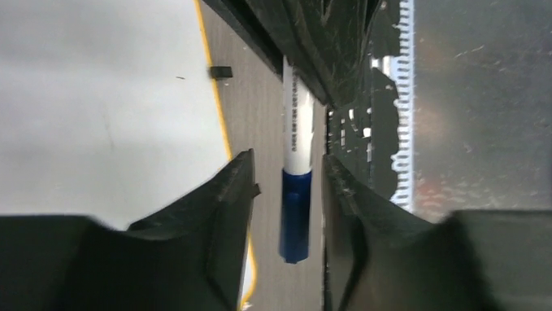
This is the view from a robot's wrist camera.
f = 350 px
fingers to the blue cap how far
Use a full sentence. The separation between the fingertips and the blue cap measures 3 cm.
